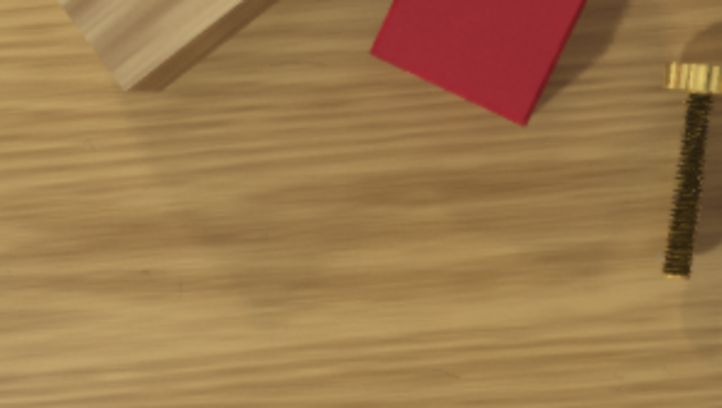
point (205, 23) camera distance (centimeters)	21.4
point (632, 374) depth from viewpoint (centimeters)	24.1
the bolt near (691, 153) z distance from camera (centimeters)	22.7
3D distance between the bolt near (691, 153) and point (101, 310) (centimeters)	12.4
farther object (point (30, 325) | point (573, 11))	point (30, 325)
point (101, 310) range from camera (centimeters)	24.8
